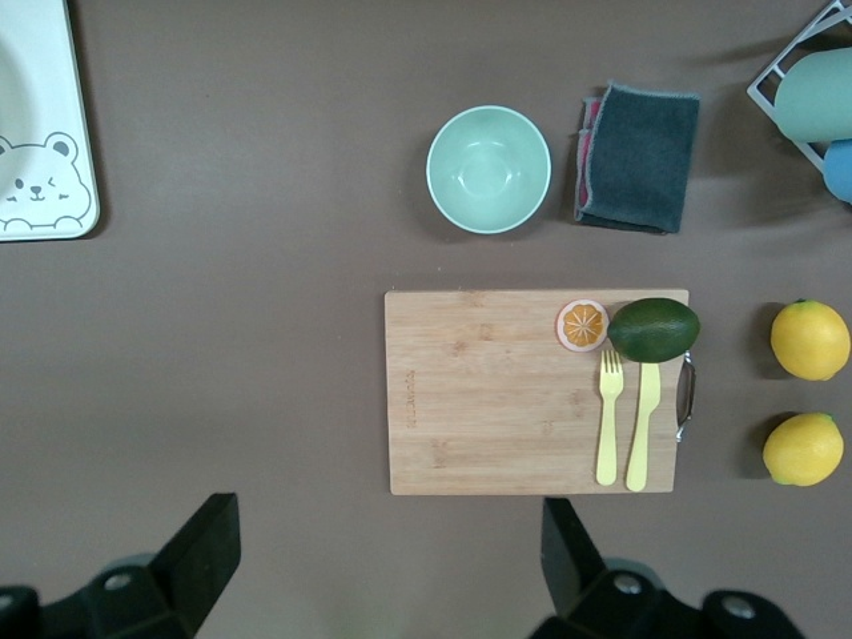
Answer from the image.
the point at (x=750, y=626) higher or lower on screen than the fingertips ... lower
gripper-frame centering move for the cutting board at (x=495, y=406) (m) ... right: 0.089; down: 0.083
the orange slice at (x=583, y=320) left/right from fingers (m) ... right: 0.181
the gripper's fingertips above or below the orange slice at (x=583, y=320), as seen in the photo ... below
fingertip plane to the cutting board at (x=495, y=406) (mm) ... 407
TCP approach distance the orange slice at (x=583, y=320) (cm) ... 39.3
